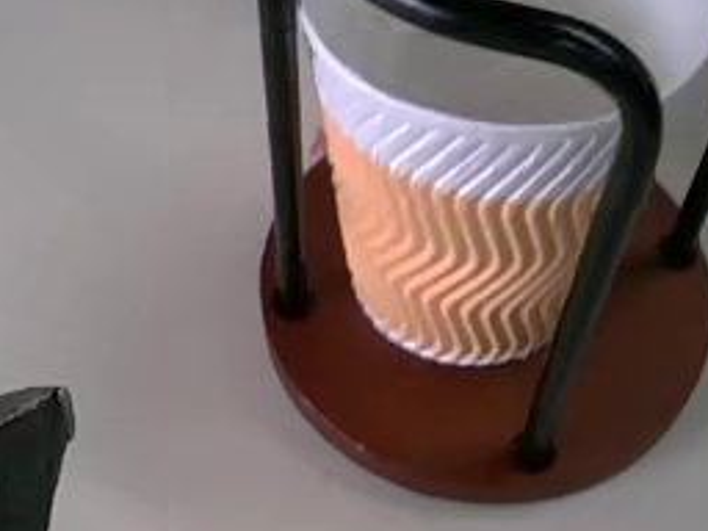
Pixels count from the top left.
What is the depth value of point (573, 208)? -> 17.8 centimetres from the camera.
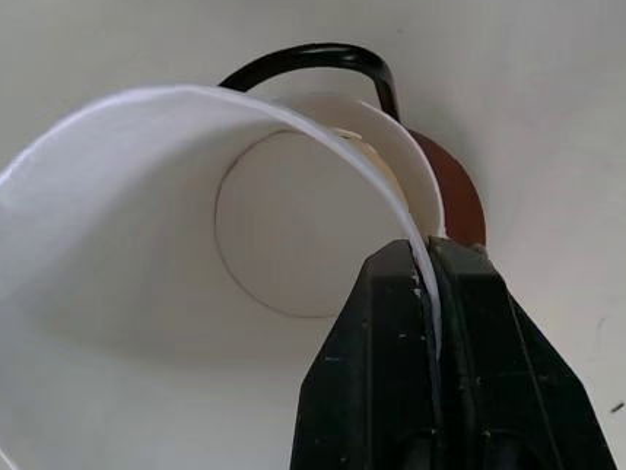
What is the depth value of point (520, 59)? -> 24.3 centimetres from the camera.
